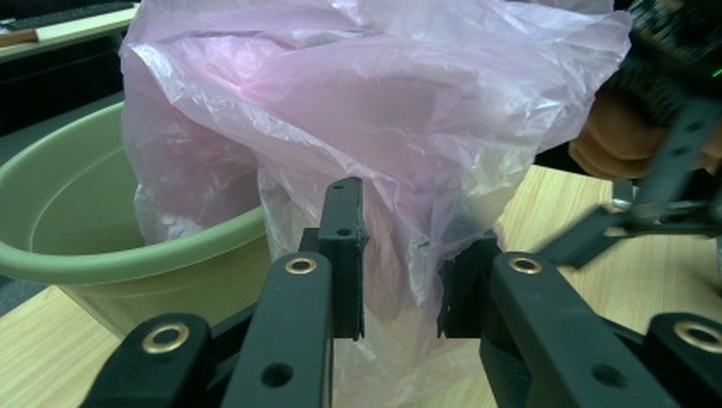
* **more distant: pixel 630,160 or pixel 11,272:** Pixel 630,160
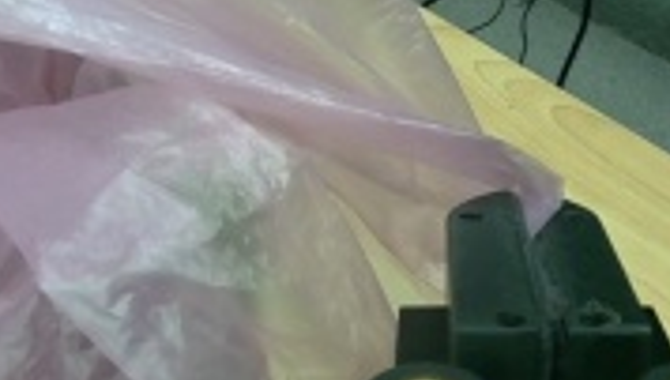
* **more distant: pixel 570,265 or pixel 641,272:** Pixel 641,272
